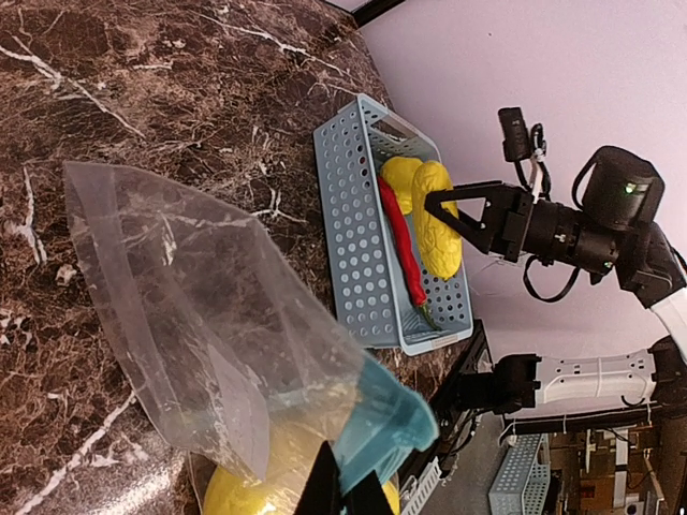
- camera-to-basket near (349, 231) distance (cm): 39.1
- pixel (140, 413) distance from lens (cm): 22.2
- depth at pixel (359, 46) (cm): 62.2
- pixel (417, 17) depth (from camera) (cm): 65.2
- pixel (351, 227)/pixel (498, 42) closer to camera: pixel (351, 227)
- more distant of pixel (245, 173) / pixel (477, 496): pixel (477, 496)
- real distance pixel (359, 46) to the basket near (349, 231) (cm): 44.1
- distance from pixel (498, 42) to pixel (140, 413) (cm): 78.3
